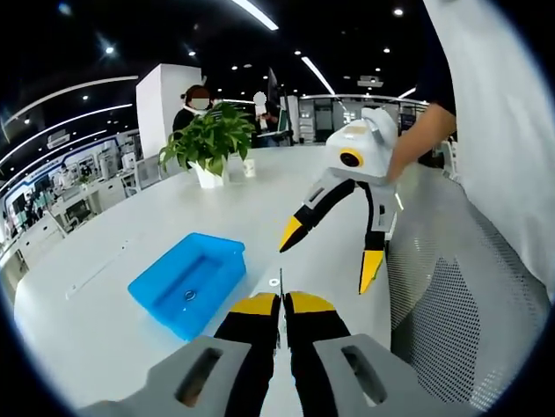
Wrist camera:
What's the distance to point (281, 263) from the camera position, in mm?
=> 303 millimeters
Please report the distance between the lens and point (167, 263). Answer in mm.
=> 258 millimeters
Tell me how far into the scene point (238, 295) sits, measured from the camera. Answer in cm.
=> 24.6 centimeters
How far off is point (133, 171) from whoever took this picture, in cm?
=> 205.2 centimeters
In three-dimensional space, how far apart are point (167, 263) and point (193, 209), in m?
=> 0.318 meters
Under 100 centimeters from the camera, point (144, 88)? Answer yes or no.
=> no
